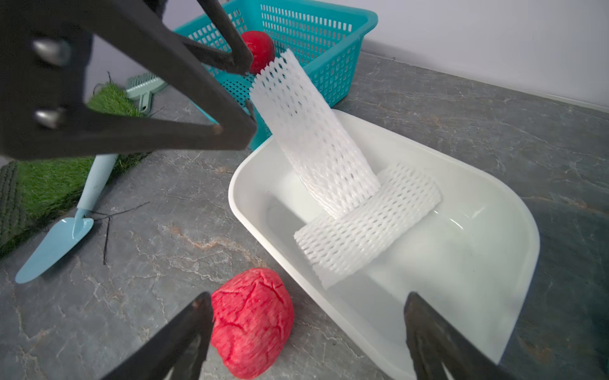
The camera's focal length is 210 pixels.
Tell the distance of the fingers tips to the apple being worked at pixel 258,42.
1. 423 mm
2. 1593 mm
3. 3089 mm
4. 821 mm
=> 1.
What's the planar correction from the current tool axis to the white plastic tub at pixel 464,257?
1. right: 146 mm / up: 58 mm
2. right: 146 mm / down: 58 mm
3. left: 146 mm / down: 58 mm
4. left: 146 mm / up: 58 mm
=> 2.
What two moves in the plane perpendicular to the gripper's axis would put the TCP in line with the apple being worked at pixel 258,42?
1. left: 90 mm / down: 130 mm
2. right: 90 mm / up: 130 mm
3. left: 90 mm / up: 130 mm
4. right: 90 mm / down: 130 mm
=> 3.
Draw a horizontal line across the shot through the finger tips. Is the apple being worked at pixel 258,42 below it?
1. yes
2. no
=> 2.
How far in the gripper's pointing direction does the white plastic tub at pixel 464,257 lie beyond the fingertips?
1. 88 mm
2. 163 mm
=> 1.
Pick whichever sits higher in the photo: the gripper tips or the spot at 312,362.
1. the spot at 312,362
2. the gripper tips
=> 2.
